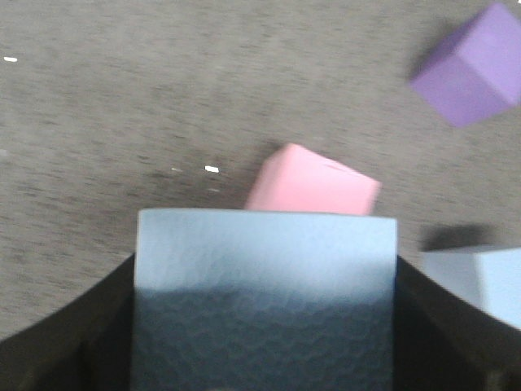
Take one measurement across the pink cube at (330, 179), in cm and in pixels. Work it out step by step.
True size ≈ 8.5 cm
Edges: (258, 176), (377, 181)
Size in the image = sqrt((377 - 258)^2 + (181 - 176)^2) = 119 px
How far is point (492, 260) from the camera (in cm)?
26.1
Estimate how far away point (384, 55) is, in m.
0.343
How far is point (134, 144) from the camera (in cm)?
28.1
